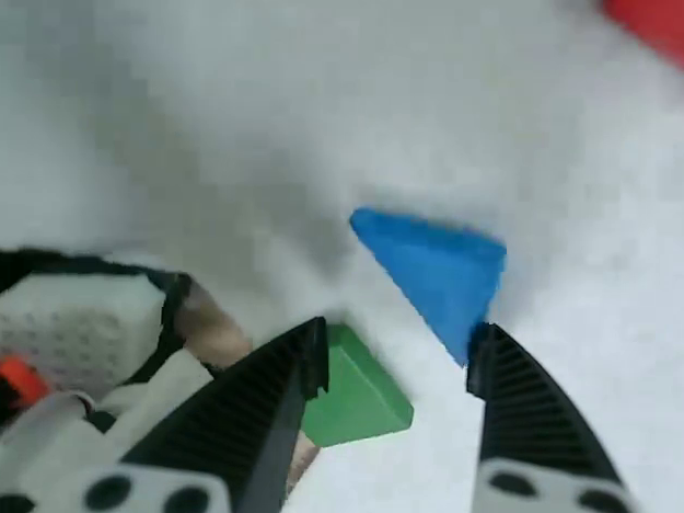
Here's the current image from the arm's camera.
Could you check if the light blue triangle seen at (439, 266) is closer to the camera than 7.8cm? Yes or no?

no

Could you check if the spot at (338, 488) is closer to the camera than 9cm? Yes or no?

no

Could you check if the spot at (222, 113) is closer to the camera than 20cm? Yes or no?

yes

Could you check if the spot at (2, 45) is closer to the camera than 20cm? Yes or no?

yes

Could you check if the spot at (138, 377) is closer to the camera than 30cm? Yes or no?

yes

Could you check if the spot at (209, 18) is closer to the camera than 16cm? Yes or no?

yes

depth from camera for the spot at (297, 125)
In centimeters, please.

10.6

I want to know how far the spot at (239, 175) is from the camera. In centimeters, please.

11.7

